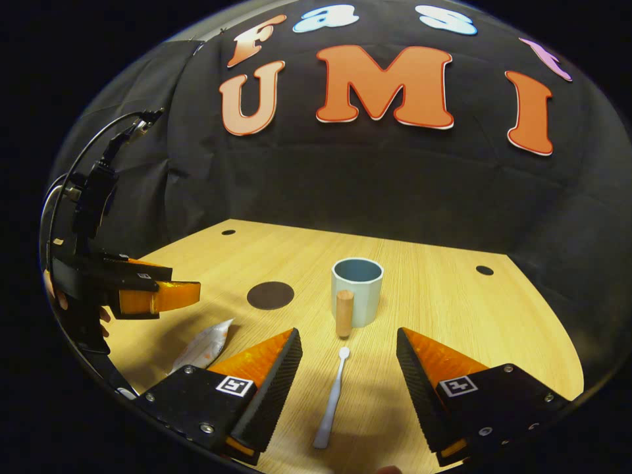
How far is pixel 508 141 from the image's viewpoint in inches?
11.27

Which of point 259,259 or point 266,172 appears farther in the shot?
point 266,172

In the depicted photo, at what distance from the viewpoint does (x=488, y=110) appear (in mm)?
271

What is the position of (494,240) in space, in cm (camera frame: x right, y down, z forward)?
(50.9, 0.8, 44.7)

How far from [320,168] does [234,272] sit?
378mm

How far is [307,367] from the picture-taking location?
224mm

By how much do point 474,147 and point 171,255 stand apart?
90.5 cm

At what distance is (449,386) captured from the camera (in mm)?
52

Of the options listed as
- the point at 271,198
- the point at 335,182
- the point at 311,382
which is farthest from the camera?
the point at 271,198

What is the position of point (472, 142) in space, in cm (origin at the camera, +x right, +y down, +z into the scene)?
(35.2, -26.1, 34.2)

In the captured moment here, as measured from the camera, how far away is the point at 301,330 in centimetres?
29.3

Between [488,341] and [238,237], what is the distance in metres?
0.718

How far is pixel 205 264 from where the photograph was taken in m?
0.498

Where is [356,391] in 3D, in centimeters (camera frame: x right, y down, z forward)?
(3.9, 20.9, 18.3)

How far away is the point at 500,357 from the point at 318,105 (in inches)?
27.81

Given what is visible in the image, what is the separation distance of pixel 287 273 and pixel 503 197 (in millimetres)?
586

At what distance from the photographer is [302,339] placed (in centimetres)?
27.6

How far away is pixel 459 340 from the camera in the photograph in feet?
0.754

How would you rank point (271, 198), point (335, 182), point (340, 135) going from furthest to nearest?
point (271, 198), point (335, 182), point (340, 135)

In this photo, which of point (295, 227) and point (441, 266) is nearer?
point (441, 266)

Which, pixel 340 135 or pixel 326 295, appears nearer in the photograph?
pixel 326 295

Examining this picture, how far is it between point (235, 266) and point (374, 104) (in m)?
0.552

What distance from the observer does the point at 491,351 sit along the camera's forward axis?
18.5cm
